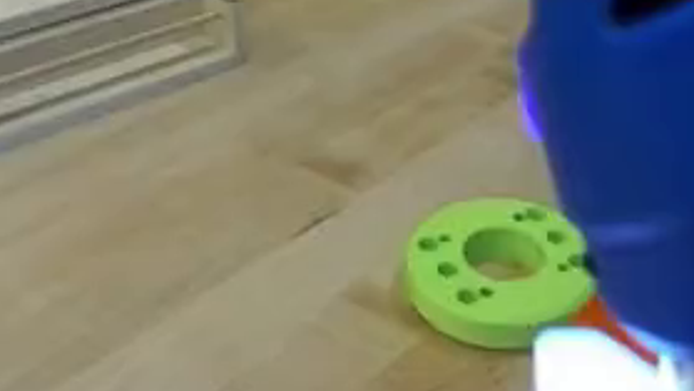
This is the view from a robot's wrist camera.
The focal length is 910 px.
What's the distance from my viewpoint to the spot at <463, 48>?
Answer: 0.60 m.
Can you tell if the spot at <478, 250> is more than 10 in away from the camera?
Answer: Yes.
